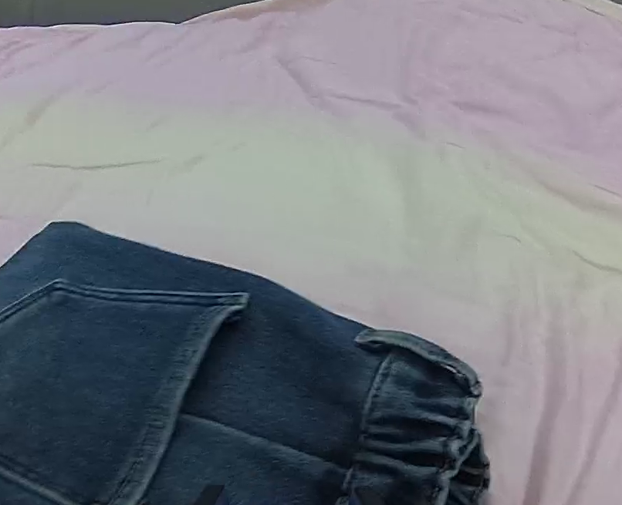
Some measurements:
Prompt: So how far away from us is pixel (401, 94) in this picture?
A) 0.93 metres B) 1.35 metres C) 0.65 metres
Response: C

Prompt: I'd like the distance from the camera to pixel (334, 256).
A) 1.84 metres B) 1.13 metres C) 0.70 metres D) 0.43 metres
Response: D

Prompt: Say the depth of pixel (8, 144).
A) 0.60 metres B) 1.30 metres
Response: A

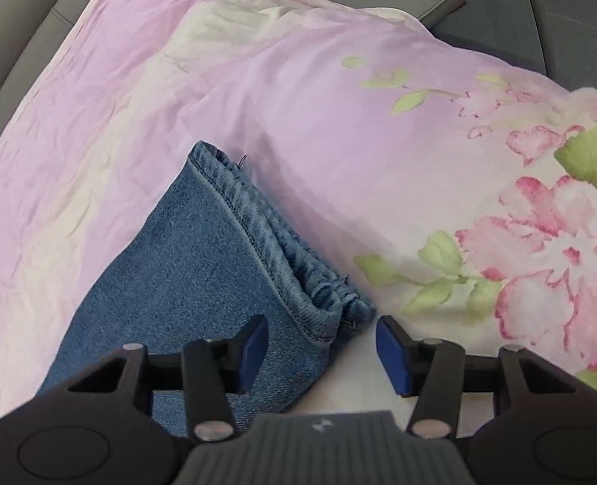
Prompt: So how far away from us is pixel (424, 346) in this picture?
A) 0.04 metres B) 0.09 metres
Response: B

Prompt: I'd like the distance from the camera to pixel (346, 309).
A) 0.14 metres B) 0.24 metres C) 0.70 metres D) 0.41 metres
Response: A

Prompt: Say the depth of pixel (340, 403).
A) 0.04 metres B) 0.07 metres C) 0.15 metres
Response: C

